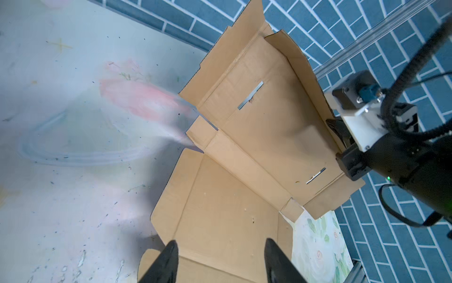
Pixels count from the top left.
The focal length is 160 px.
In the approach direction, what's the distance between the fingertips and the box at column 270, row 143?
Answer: 237mm
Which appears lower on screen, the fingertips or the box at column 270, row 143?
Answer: The fingertips
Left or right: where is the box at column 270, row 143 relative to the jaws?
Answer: Right
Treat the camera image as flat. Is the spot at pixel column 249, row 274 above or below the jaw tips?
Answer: Below
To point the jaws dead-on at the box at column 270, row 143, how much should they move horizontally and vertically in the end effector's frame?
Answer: Right by 109mm; down by 40mm
